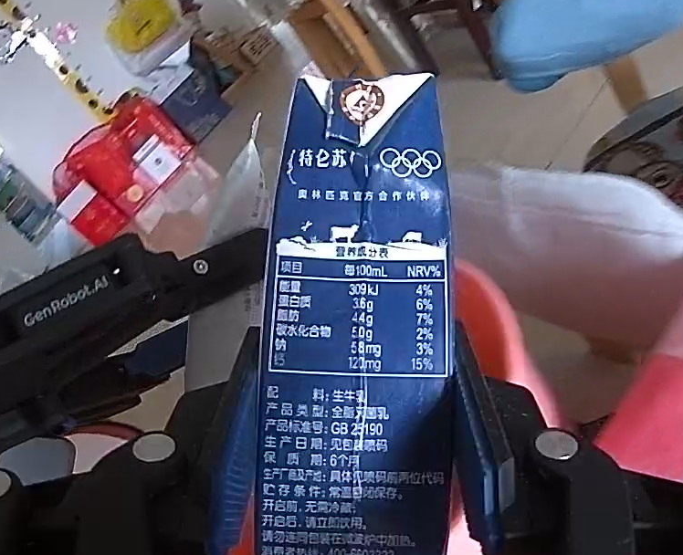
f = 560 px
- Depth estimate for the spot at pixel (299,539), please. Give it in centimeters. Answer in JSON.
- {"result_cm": 10.2}
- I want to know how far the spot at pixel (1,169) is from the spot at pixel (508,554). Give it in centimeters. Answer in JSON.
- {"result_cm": 367.8}
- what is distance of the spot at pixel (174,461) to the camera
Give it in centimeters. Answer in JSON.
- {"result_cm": 8.2}
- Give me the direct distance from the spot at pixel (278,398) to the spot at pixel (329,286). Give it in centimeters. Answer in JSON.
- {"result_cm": 2.5}
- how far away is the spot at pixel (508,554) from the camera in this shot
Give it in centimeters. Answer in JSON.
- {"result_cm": 7.2}
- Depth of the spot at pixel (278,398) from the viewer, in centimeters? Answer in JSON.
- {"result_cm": 10.8}
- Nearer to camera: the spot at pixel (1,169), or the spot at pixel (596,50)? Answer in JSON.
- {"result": "spot at pixel (596,50)"}
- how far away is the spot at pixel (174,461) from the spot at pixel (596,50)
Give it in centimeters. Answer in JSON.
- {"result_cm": 62.0}
